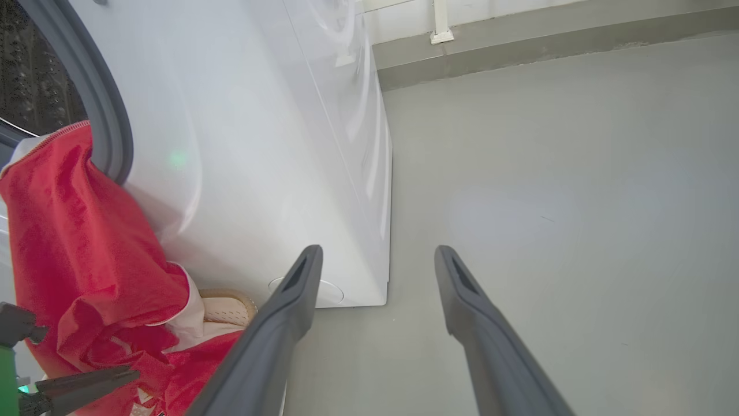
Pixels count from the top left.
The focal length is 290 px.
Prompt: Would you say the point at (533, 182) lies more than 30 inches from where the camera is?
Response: no

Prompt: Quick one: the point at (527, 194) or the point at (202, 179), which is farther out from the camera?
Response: the point at (527, 194)

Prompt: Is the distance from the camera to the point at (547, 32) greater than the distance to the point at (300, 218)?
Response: yes

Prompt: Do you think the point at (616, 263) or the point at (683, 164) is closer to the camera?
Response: the point at (616, 263)

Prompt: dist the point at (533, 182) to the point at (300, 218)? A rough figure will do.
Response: 18 inches

